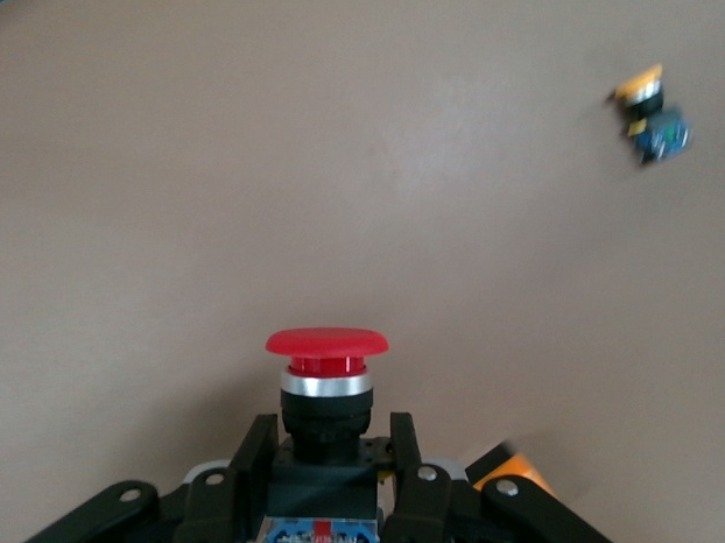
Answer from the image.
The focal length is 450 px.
lens-to-button @ [325, 393] distance:
13.4 cm
lens-to-spot at pixel [98, 366] distance:
43.3 cm
lens-to-spot at pixel [659, 154] distance:
41.2 cm
lens-to-spot at pixel [712, 373] distance:
45.2 cm
